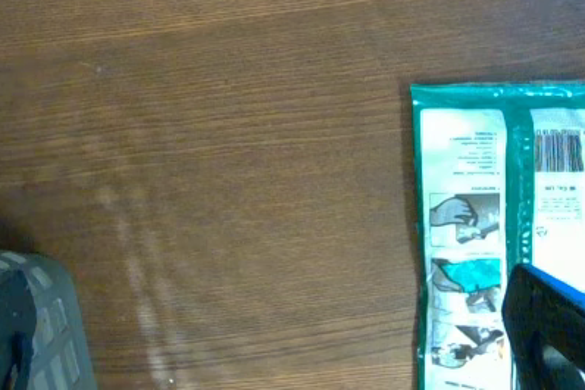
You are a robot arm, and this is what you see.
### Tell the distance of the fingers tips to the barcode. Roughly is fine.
327 millimeters.

